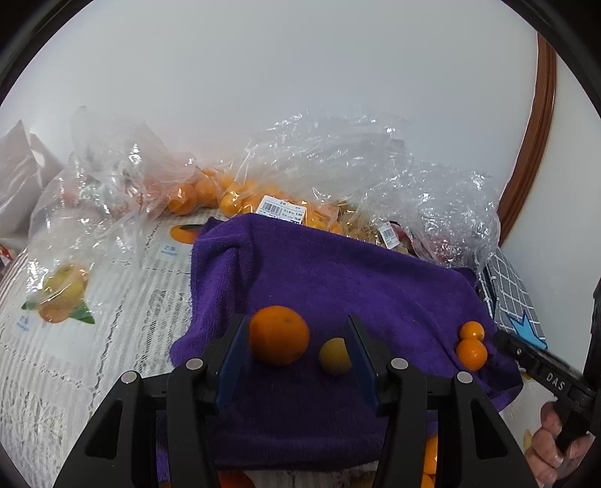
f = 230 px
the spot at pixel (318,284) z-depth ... 231 mm.
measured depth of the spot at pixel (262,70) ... 255 mm.
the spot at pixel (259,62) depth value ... 246 mm.
